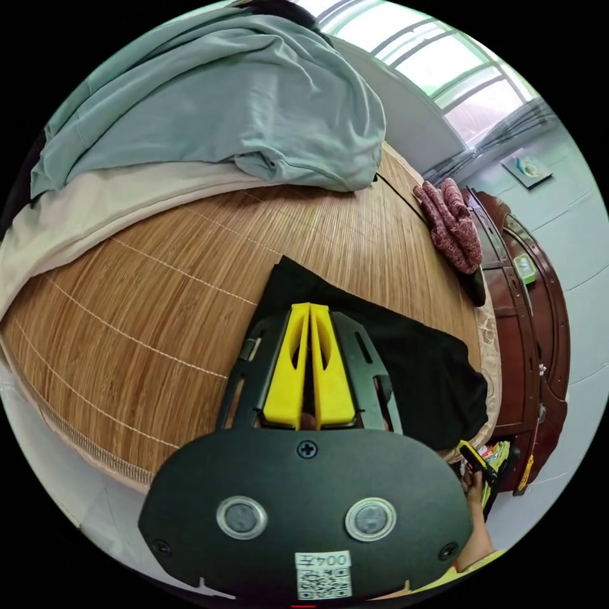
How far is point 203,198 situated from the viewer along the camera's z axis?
189 millimetres

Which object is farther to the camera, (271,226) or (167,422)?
(271,226)

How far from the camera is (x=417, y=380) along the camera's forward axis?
0.28 m

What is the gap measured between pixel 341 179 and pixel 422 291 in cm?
32.7

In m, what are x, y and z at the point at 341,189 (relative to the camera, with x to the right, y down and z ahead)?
(0.077, -0.260, 0.333)

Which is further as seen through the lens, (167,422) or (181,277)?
(181,277)

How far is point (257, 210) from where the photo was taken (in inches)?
8.98

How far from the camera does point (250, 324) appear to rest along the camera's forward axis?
17.8cm

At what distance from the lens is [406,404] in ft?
0.81

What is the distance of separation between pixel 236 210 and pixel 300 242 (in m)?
0.10

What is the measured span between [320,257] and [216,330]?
0.17 metres

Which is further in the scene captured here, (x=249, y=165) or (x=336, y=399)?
(x=249, y=165)

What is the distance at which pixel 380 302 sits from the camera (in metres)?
0.29

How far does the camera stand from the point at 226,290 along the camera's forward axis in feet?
0.58

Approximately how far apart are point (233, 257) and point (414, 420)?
0.38m

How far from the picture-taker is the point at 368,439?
47mm

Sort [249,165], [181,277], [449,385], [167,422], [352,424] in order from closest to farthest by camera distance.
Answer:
1. [352,424]
2. [167,422]
3. [181,277]
4. [249,165]
5. [449,385]

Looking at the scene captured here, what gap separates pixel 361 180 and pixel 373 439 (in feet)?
1.53

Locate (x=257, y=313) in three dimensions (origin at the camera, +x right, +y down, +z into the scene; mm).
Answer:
(-51, 3, 186)

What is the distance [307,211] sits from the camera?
27.6 cm

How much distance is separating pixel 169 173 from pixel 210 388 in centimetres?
26.8

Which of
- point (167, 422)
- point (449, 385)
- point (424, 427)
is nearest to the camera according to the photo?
point (167, 422)

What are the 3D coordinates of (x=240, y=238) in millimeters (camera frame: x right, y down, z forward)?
(-81, -87, 202)
